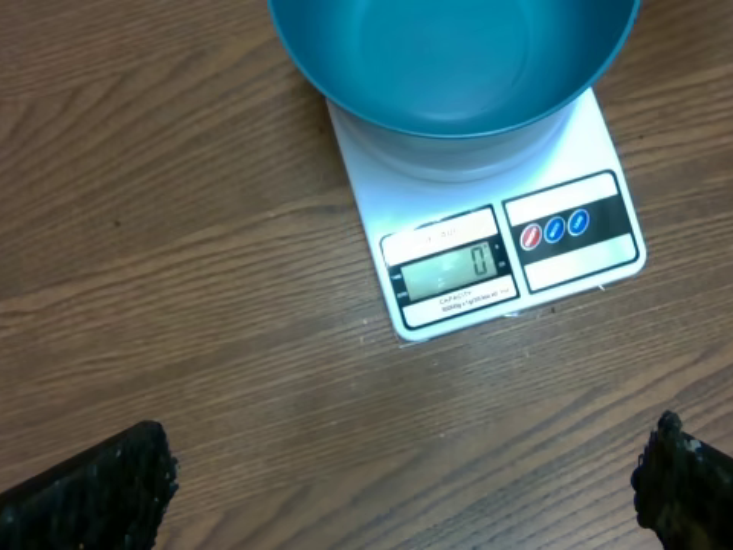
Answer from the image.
I need the actual distance from pixel (694, 115) to pixel (141, 478), not the on-screen one.
(A) 1.193 m
(B) 2.220 m
(C) 0.641 m
(D) 0.345 m
(D) 0.345 m
I need the actual distance from pixel (611, 245) to pixel (393, 330), not the on-screen one.
(A) 0.136 m
(B) 0.069 m
(A) 0.136 m
I need the actual distance from pixel (171, 225) to pixel (494, 346), not the on-screen one.
(A) 0.025 m
(B) 0.104 m
(C) 0.051 m
(D) 0.211 m
(D) 0.211 m
For this image, determine the depth of pixel (141, 478).
(A) 0.128 m
(B) 0.253 m
(C) 0.091 m
(D) 0.180 m
(C) 0.091 m
Checking: how far is pixel (611, 245) from my camera right now?
(A) 0.271 m
(B) 0.555 m
(A) 0.271 m
